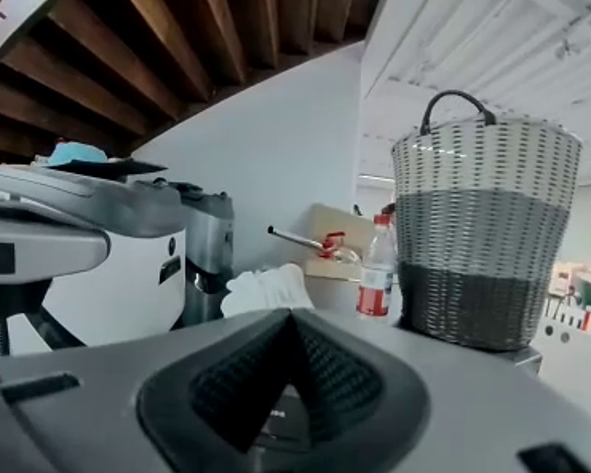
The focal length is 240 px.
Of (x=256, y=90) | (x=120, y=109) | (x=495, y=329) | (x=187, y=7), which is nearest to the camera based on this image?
(x=495, y=329)

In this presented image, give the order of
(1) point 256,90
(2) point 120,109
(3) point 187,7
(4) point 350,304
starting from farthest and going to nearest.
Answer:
1. (1) point 256,90
2. (2) point 120,109
3. (3) point 187,7
4. (4) point 350,304

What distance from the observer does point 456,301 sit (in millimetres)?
408

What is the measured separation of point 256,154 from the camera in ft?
5.437

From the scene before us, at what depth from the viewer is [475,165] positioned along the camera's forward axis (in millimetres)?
347

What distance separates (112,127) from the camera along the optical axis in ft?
4.406

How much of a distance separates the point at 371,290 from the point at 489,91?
3.068 meters

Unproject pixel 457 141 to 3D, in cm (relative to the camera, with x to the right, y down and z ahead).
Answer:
(29.5, -16.0, 35.9)

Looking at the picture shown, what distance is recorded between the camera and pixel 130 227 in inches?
18.43

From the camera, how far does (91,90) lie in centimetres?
88.6

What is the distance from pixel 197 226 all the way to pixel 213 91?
3.624ft

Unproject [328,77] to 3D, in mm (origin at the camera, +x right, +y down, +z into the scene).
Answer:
(264, -1222, 1582)

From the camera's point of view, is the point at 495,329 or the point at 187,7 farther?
the point at 187,7

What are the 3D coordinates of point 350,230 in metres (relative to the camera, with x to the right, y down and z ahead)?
(0.393, -0.035, 1.693)

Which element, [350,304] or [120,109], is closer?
[350,304]

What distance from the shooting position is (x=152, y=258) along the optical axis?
1.792 feet

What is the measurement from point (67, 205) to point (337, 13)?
1.800m

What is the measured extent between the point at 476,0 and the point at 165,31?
2.020m

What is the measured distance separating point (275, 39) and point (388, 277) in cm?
155.2

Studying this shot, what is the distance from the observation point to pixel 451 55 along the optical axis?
1.568 m

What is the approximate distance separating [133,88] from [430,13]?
1.884m

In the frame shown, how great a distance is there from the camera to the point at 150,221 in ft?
1.755
